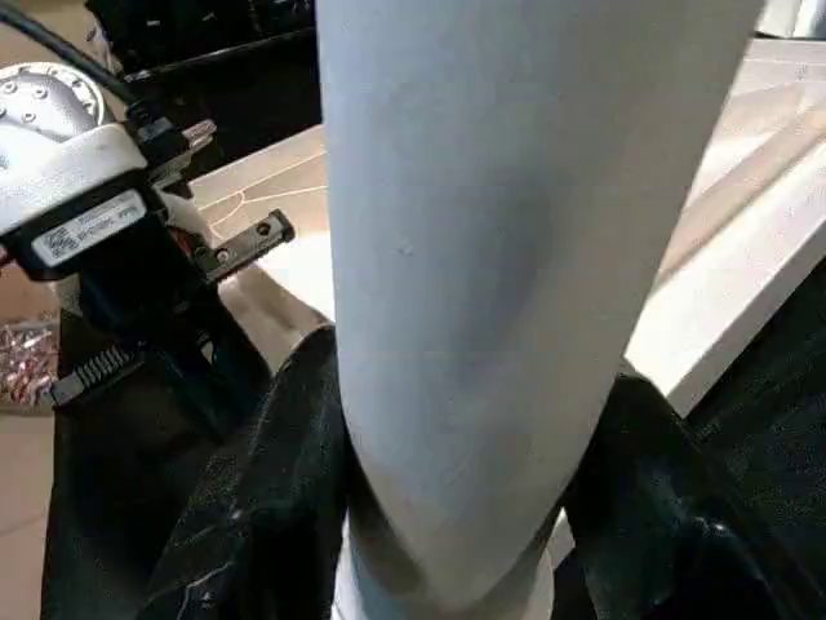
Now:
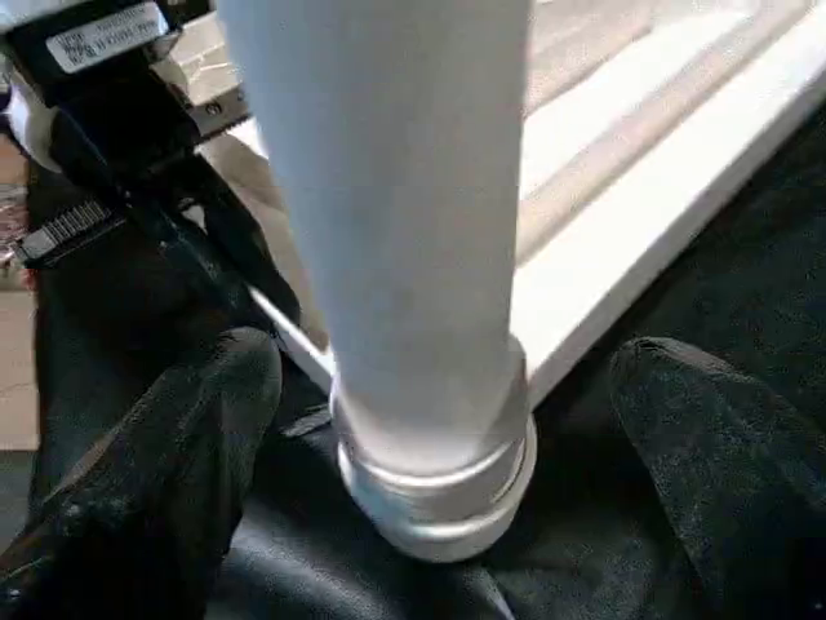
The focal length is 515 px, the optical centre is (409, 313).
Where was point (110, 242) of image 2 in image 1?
[120, 375]
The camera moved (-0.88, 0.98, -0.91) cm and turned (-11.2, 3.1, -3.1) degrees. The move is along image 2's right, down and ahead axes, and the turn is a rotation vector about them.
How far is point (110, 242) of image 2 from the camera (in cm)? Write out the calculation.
Same point in image 1: (120, 375)
Lens distortion: small
With the camera's turn undone = (120, 375) rotated by (11.2, -3.1, 3.1) degrees = (82, 257)
Disparity in x = 82 - 110 = -28 px
Pixels from centre = 82 - 409 = -327 px
Depth = (focal length * move right - pixels from centre * move ahead) / disparity = (515 * (-0.88) - (-327) * (-0.91)) / (-28) = (-453.2 - 297.57) / (-28) = -750.77 / (-28) = 26.8 cm
